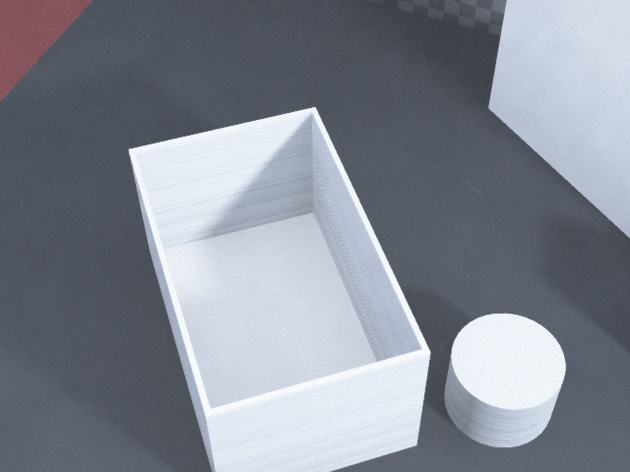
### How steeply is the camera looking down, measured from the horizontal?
approx. 50 deg

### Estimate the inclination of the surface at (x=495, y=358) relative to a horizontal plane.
approx. 0 deg

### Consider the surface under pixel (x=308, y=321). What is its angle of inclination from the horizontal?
approx. 0 deg

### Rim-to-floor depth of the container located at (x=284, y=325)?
approx. 7.6cm

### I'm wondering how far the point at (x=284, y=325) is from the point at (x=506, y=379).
approx. 11.8cm

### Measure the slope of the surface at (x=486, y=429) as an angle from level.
approx. 90 deg

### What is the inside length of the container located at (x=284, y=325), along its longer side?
approx. 14.7cm

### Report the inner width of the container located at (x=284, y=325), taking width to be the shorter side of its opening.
approx. 8.9cm

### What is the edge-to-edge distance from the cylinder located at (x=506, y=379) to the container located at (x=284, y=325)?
approx. 2.0cm

